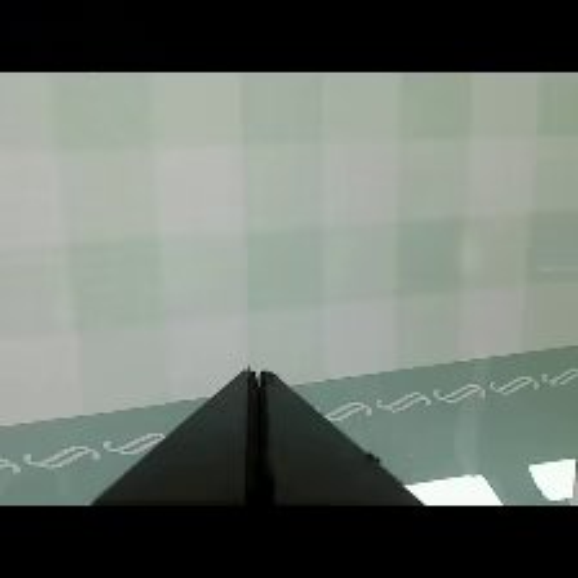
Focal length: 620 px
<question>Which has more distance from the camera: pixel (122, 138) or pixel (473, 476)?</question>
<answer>Pixel (473, 476).</answer>
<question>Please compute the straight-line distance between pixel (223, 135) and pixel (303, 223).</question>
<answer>Roughly 5.6 centimetres.</answer>
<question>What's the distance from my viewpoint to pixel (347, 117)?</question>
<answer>Roughly 28.9 centimetres.</answer>
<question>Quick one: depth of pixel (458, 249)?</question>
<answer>Roughly 32.3 centimetres.</answer>
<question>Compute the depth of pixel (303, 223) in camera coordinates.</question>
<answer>Roughly 29.5 centimetres.</answer>
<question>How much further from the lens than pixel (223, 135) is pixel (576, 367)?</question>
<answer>Roughly 9.0 centimetres.</answer>
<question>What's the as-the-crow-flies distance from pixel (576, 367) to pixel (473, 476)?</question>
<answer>Roughly 8.8 centimetres.</answer>
